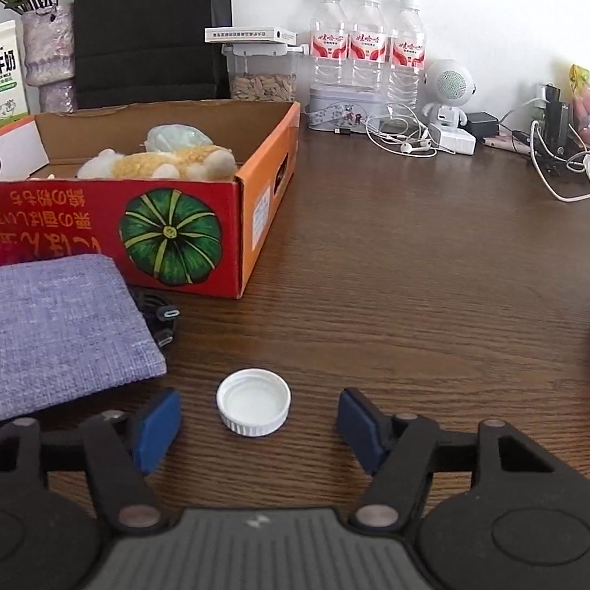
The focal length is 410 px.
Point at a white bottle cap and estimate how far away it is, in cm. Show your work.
Pixel: (253, 401)
Opposite edges: (216, 402), (290, 402)
Apparent size = 290 - 216 = 74 px
Real size: about 3.0 cm
Depth = focal length * real size / apparent size = 410 * 3.0 / 74 = 16.6 cm
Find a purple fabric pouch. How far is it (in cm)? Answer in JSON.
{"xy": [4, 334], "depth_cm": 15.4}
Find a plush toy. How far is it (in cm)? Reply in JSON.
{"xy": [171, 161], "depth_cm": 25.0}
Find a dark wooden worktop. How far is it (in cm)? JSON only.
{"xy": [449, 262], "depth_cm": 26.2}
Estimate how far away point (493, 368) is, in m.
0.183
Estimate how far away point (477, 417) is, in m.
0.160
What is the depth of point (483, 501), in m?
0.054
